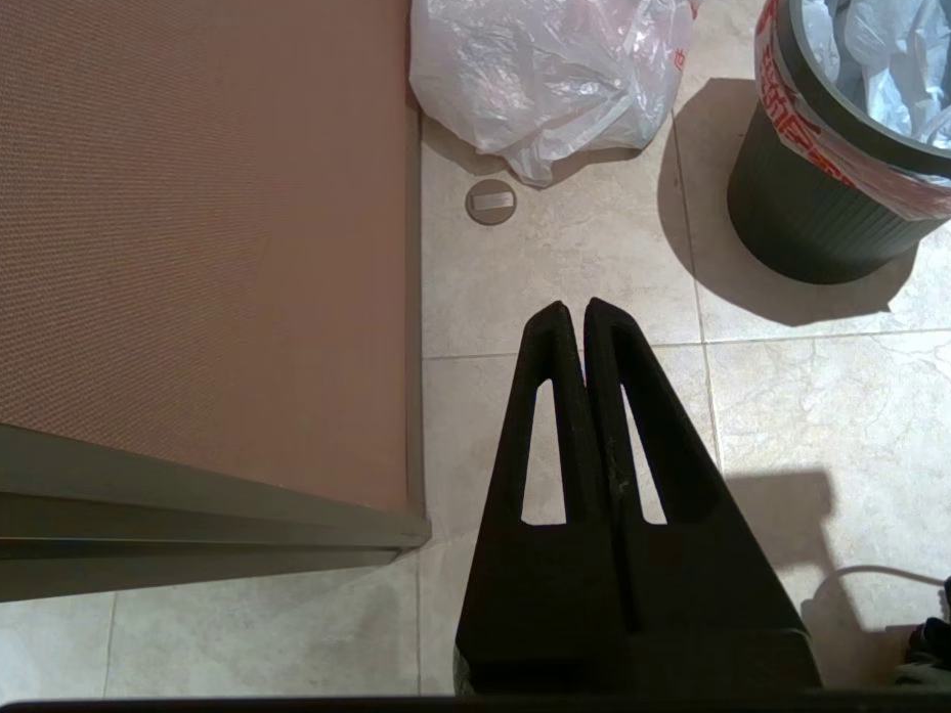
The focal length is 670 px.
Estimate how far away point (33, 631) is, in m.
0.651
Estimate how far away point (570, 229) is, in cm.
74.0
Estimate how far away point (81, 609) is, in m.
0.655
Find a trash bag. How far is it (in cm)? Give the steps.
Pixel: (547, 59)
Edges: (411, 81), (679, 81)
Span in pixels = 679 − 411 = 268 px
True span ≈ 29.1 cm
Distance from the camera = focal length × true span / span in pixels = 670 × 29.1 / 268 = 72.8 cm
